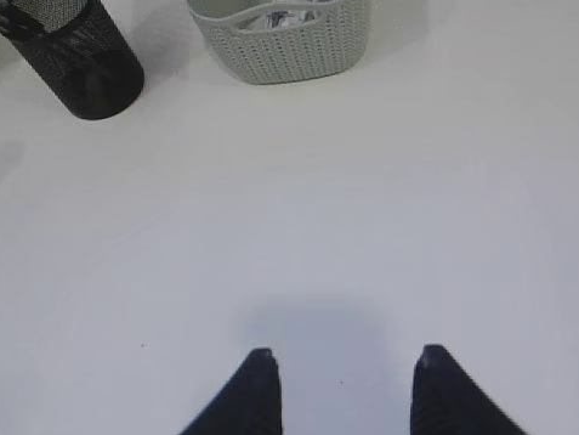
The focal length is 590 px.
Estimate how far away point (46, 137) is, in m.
0.554
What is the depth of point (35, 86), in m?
0.586
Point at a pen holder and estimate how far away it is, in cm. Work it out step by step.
Position in the image: (84, 58)
Opposite edges: (33, 67), (111, 21)
Size in pixels = sqrt((111 - 33)^2 + (67 - 21)^2) = 91 px
Physical size ≈ 7.5 cm
Distance = focal length * physical size / size in pixels = 590 * 7.5 / 91 = 48.6 cm
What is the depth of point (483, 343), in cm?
41.3
